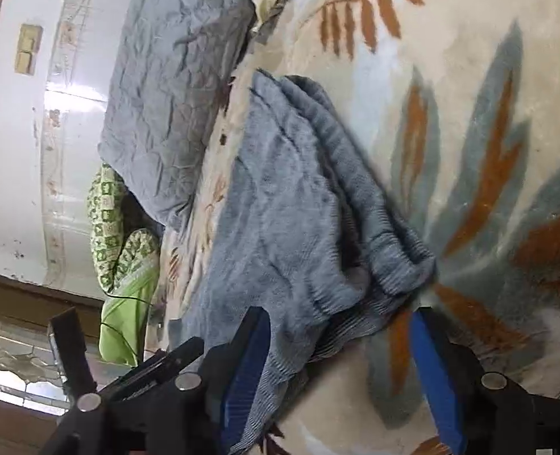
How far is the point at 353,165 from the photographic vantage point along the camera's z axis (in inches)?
5.74

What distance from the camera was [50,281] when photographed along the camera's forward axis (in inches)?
55.04

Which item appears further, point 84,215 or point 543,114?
point 84,215

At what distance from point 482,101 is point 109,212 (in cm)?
98.1

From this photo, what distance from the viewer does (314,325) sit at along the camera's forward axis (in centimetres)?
14.6

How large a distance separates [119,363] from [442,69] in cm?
112.6

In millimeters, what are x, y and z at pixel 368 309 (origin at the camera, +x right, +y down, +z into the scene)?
(35, 33, 134)

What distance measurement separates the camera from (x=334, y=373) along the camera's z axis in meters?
0.158

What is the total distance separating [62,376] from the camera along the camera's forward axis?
0.770ft

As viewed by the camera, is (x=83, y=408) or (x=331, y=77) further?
(x=331, y=77)

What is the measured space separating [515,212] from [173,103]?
0.610m

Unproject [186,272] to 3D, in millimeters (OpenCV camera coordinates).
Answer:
(-173, 81, 623)

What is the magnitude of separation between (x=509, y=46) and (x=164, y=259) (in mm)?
939

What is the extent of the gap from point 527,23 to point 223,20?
515 mm

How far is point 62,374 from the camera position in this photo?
0.769 feet

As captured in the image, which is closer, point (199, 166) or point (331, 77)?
point (331, 77)

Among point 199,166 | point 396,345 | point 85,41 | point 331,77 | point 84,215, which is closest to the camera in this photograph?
point 396,345

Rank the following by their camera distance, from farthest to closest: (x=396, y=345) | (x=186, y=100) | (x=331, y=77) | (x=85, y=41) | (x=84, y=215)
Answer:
1. (x=84, y=215)
2. (x=85, y=41)
3. (x=186, y=100)
4. (x=331, y=77)
5. (x=396, y=345)

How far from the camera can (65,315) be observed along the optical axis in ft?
0.836

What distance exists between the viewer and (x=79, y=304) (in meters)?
1.413

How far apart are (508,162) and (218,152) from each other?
502 mm

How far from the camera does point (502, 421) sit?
0.183 ft

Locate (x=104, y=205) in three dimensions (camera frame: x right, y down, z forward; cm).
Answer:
(-50.3, -5.9, 90.4)
